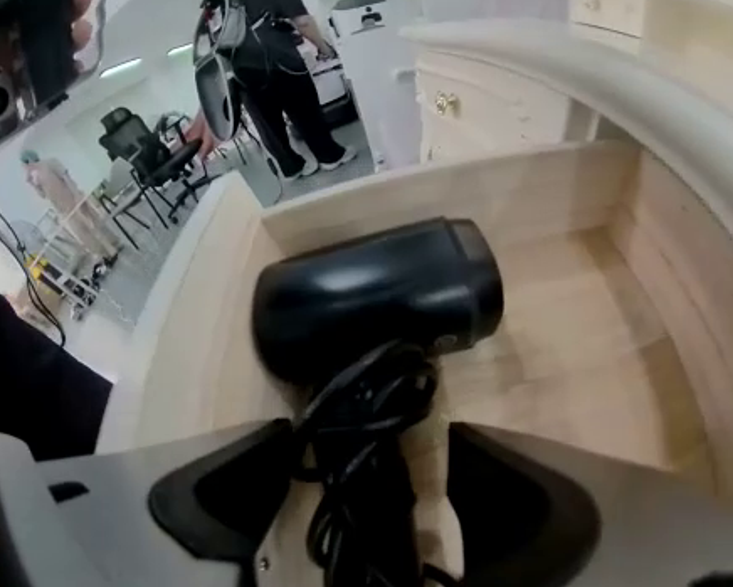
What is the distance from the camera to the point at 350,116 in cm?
216.9

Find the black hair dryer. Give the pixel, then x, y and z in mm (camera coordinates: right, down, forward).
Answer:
[377, 300], at (4, 3, 103)

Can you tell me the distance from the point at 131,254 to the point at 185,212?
2.476 ft

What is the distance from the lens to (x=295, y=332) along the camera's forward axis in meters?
0.105

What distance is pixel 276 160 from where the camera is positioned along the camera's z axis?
1592 millimetres

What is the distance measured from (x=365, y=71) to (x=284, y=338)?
3.778ft

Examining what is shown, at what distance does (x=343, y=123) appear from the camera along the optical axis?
2199mm

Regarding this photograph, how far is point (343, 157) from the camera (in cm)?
165.1

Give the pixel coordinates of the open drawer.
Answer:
[579,330]

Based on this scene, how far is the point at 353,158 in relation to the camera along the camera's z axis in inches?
65.98

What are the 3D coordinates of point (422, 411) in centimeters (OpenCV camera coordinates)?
(2.5, 5.1, 10.3)

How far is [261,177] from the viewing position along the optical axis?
1.923 metres

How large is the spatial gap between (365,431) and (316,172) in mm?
1883

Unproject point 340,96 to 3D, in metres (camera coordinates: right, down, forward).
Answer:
(-0.246, -1.878, 2.080)

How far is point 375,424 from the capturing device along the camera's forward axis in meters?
0.098

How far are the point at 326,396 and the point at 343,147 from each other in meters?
1.920
